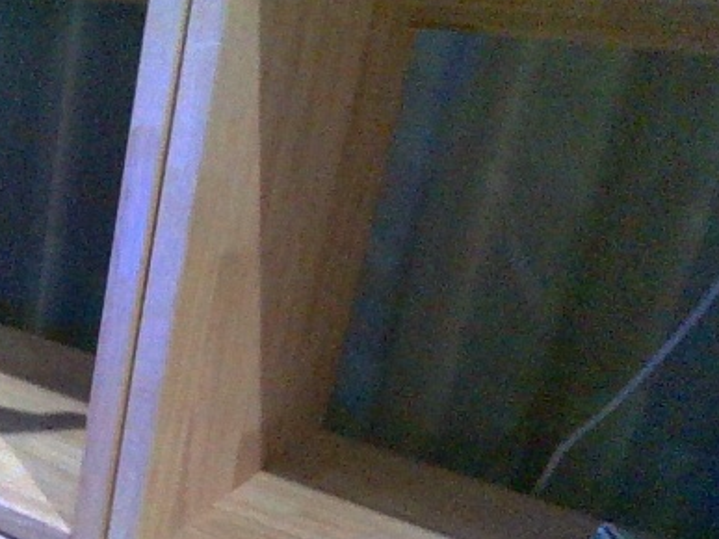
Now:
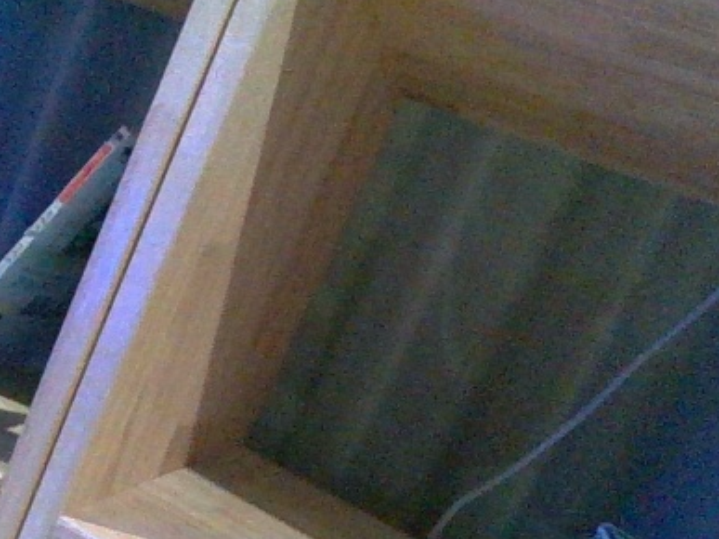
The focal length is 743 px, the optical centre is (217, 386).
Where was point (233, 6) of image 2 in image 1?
[189, 3]
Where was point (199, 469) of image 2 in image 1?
[277, 469]
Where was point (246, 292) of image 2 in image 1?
[282, 286]
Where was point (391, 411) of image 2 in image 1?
[472, 361]
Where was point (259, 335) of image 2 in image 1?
[309, 321]
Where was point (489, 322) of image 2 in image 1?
[561, 246]
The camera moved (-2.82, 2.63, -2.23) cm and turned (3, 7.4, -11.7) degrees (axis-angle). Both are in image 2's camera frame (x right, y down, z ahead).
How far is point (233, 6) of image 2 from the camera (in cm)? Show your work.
In image 1: (189, 3)
Lens distortion: small
With the camera's turn undone = (189, 3) rotated by (-3, -7.4, 11.7) degrees = (168, 41)
Shift in x = 168 - 233 = -65 px
Pixels from centre = 168 - 217 = -49 px
Depth = (focal length * move right - pixels from centre * move ahead) / shift = (743 * (-2.82) - (-49) * (-2.23)) / (-65) = (-2095.26 - 109.27) / (-65) = -2204.53 / (-65) = 33.9 cm
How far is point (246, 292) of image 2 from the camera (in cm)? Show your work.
In image 1: (282, 286)
Lens distortion: small
With the camera's turn undone = (282, 286) rotated by (-3, -7.4, 11.7) degrees = (201, 331)
Shift in x = 201 - 246 = -45 px
Pixels from centre = 201 - 217 = -16 px
Depth = (focal length * move right - pixels from centre * move ahead) / shift = (743 * (-2.82) - (-16) * (-2.23)) / (-45) = (-2095.26 - 35.68) / (-45) = -2130.94 / (-45) = 47.4 cm
